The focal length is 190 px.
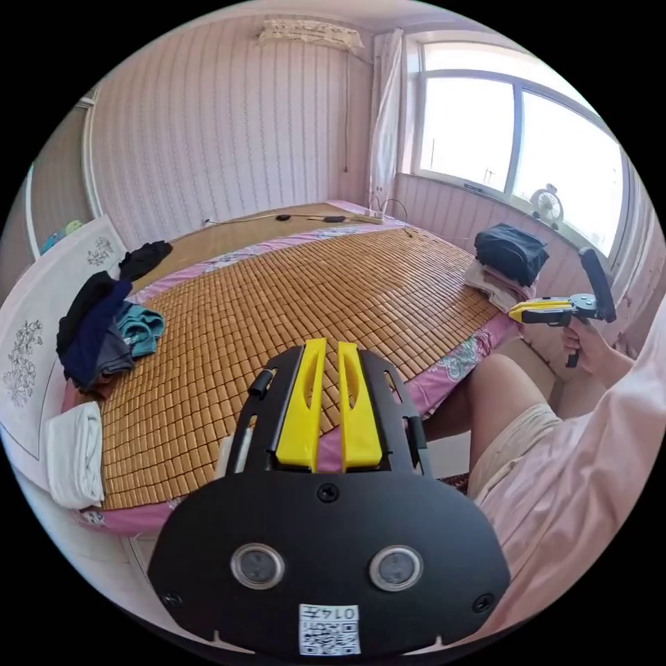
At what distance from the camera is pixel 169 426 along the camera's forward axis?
1.112ft

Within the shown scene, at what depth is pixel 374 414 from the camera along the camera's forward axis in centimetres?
7.6

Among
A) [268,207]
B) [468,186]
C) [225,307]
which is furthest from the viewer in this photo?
[268,207]

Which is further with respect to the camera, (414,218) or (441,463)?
(414,218)

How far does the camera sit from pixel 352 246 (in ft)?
3.295

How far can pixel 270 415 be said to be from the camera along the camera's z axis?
0.073 meters

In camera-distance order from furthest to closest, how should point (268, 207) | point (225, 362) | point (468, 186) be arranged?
point (268, 207) → point (468, 186) → point (225, 362)

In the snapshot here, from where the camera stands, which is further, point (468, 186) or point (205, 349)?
point (468, 186)

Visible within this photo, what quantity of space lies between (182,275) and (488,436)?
139.4 centimetres

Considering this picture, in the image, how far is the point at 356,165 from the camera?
1784mm

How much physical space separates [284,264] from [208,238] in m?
1.016

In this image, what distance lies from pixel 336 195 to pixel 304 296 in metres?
2.152

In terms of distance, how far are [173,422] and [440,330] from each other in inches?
31.36

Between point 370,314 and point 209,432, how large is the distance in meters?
0.549

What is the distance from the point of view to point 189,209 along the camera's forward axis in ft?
4.340

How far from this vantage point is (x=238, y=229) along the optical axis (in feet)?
4.360

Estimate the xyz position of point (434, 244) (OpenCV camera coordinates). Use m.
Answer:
(0.658, -0.636, 1.108)

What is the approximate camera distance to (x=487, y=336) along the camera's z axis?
57.9cm

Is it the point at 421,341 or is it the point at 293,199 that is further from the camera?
the point at 293,199

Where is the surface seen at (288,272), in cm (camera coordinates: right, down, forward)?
(-20.2, -29.4, 80.0)

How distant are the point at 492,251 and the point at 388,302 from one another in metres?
0.515

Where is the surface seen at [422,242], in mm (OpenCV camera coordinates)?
(569, -643, 1116)

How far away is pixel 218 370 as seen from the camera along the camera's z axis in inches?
18.03
